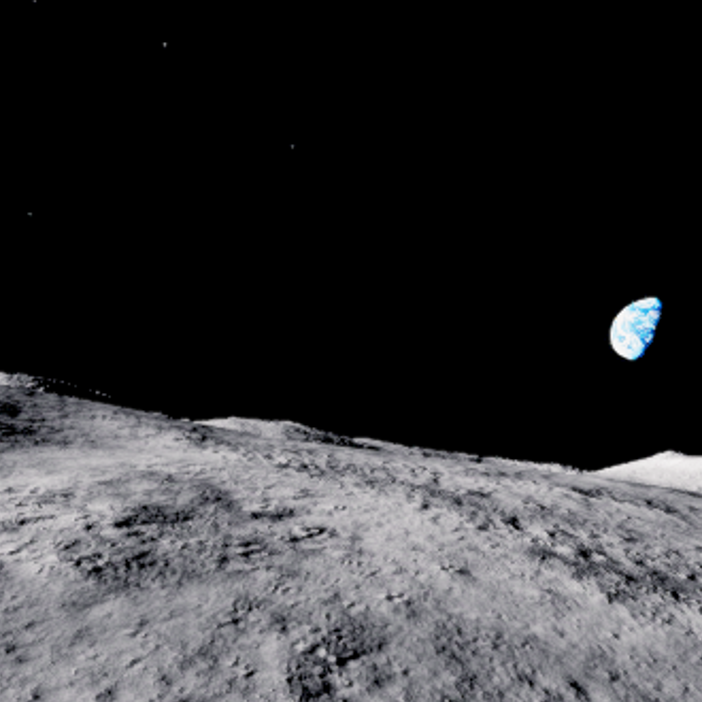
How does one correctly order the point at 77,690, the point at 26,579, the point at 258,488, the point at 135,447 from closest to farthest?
the point at 77,690 < the point at 26,579 < the point at 258,488 < the point at 135,447

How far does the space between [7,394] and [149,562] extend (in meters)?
65.8

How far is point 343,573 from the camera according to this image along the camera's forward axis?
63.1 ft

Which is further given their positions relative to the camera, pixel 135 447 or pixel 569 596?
pixel 135 447

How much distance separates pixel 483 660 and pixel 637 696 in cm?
297

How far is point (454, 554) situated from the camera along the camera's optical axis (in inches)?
932

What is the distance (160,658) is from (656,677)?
34.4 feet

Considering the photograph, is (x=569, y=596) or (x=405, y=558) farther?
(x=405, y=558)

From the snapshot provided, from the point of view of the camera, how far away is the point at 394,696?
11708 millimetres

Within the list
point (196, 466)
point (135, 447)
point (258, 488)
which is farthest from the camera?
point (135, 447)

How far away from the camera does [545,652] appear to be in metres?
15.1

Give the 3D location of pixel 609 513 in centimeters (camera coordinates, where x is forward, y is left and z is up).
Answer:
(4157, -1545, -1019)

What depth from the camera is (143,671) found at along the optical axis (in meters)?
11.2

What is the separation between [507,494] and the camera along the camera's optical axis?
45244 millimetres

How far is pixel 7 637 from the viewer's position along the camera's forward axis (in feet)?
38.4

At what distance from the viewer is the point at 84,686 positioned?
34.1 feet

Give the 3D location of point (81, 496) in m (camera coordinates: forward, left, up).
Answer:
(26.89, 11.22, -6.20)

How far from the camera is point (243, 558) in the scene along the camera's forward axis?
19444mm

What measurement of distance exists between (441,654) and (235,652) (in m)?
4.47

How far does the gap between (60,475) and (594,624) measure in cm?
2660

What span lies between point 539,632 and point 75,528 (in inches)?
555

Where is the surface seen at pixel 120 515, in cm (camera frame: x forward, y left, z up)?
(2340, 837, -608)

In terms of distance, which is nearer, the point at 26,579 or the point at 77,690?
the point at 77,690
